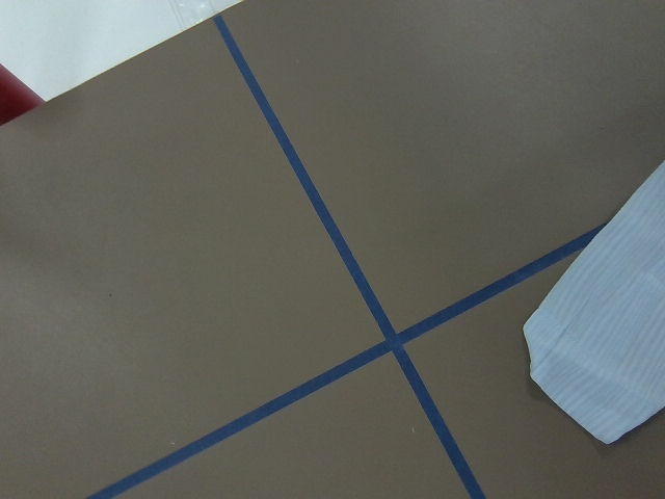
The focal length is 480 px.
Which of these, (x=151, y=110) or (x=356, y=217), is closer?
(x=356, y=217)

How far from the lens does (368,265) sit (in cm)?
43.1

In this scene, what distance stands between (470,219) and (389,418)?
0.19 metres

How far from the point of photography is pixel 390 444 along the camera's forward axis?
39.0 cm

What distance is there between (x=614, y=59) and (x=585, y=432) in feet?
1.13

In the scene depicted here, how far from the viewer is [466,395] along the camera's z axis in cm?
39.4

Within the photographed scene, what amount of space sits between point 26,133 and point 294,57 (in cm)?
29.2

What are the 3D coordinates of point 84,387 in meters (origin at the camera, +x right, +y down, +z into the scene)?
(-0.220, 0.119, 0.427)

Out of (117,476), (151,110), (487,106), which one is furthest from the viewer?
(151,110)

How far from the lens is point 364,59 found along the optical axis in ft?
1.60

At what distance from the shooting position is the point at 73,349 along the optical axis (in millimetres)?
437

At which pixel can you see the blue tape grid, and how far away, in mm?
(393,343), 411 mm

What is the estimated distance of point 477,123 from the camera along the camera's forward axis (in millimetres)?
457

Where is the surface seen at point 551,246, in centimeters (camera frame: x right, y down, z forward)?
(18.9, -0.5, 42.0)

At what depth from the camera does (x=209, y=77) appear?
0.50 m

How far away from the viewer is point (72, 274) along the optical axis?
0.46 metres

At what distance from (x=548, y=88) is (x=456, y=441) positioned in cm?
33.3

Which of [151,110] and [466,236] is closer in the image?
[466,236]
